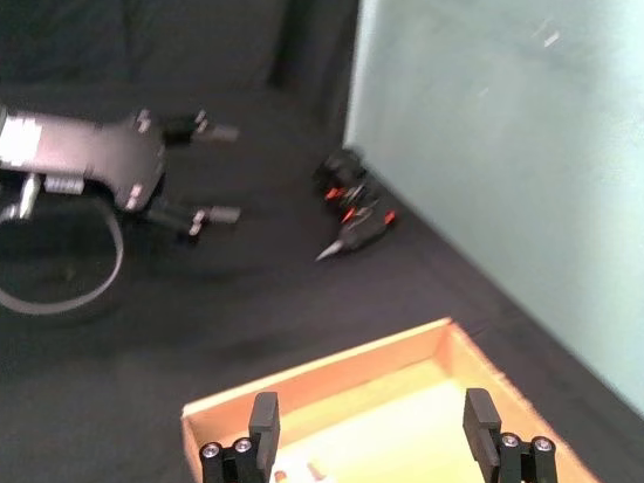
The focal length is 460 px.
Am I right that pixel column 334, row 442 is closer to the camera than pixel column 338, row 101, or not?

Yes

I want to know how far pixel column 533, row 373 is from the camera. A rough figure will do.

About 380 millimetres from the camera.

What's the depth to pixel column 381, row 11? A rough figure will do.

I'd say 968 millimetres.

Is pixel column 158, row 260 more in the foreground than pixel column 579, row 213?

Yes

